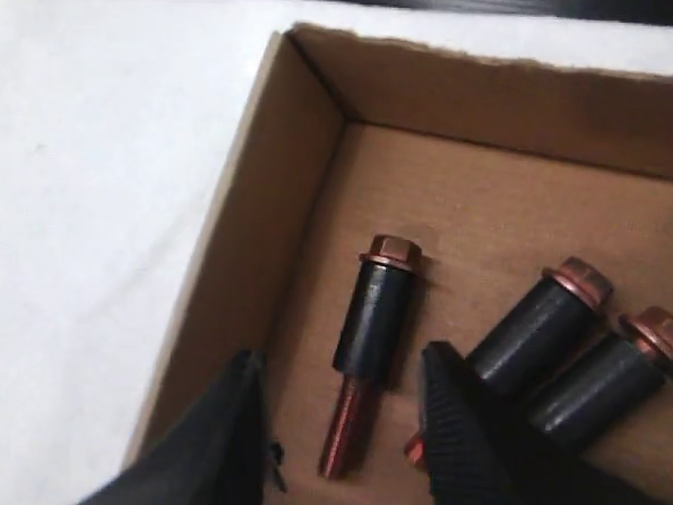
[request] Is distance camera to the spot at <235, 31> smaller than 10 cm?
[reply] nope
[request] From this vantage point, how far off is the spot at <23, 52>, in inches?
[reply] That's 10.1 in.
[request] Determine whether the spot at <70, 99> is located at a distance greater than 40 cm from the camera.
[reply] nope
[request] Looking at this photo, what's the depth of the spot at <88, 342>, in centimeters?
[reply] Looks like 21.8 cm.
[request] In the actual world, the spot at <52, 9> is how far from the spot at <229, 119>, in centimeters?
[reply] About 11.5 cm.
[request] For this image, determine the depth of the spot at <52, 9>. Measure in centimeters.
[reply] The spot at <52, 9> sits about 25.8 cm away.
